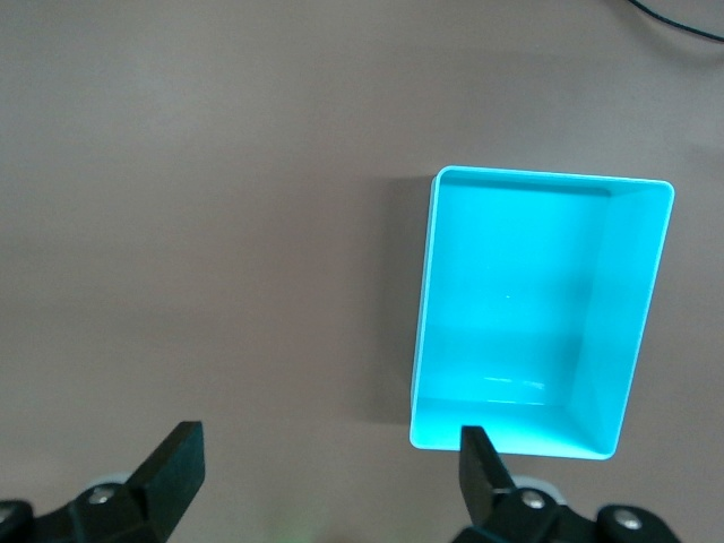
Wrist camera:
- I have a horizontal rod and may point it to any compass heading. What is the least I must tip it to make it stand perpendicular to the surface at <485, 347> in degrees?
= 90
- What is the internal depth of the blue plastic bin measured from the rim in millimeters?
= 95
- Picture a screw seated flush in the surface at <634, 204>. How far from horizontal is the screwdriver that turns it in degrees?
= 2
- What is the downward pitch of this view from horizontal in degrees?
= 77
